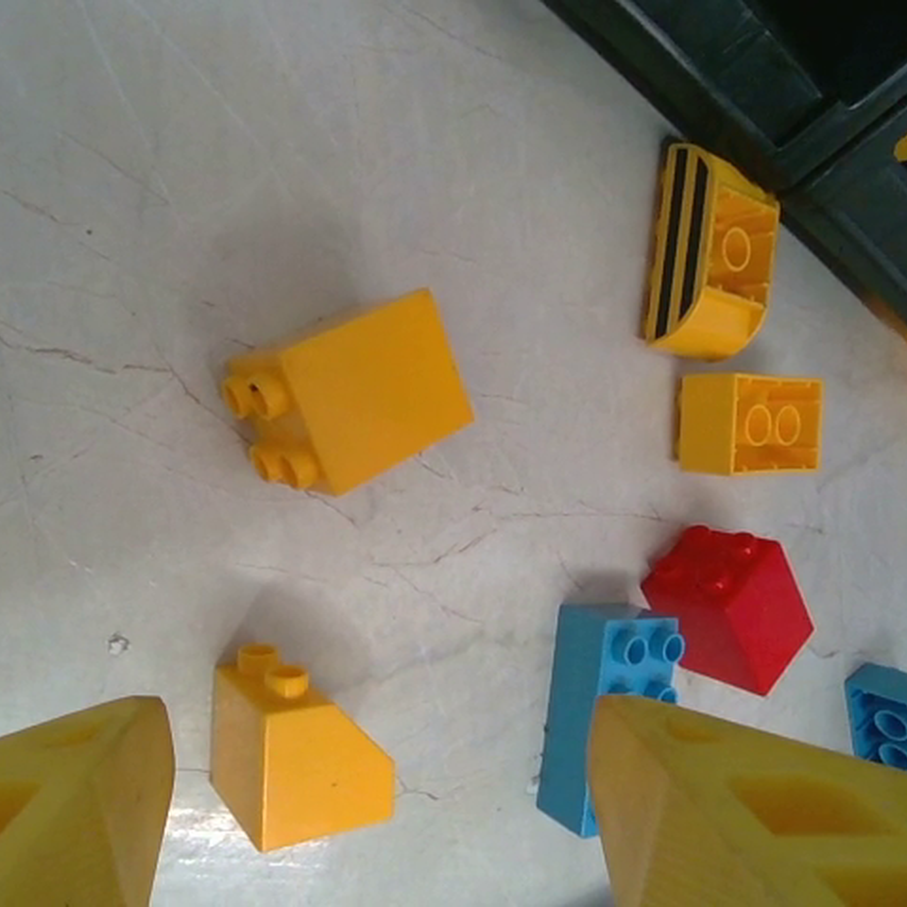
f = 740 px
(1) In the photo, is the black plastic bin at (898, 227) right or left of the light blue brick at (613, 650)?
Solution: right
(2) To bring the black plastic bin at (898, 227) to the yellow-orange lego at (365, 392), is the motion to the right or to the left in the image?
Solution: left
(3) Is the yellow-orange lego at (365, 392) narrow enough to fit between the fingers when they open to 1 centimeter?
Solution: no
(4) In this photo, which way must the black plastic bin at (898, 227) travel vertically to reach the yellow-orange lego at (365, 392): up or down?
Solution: down
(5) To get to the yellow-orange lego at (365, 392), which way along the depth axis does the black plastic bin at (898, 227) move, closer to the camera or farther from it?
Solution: closer
